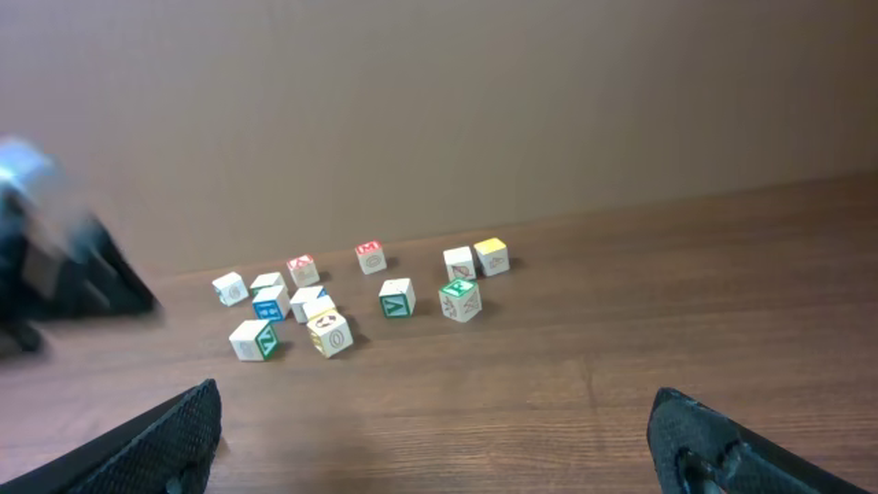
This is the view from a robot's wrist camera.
<question>Is the horizontal gap from the green-faced cube at (257, 339) to the left edge bigger than half the image width?
A) yes B) no</question>
<answer>B</answer>
<question>Which vertical edge of the picture, left or right, is nearest to the green-faced cube at (257, 339)?
A) left B) right</question>
<answer>A</answer>
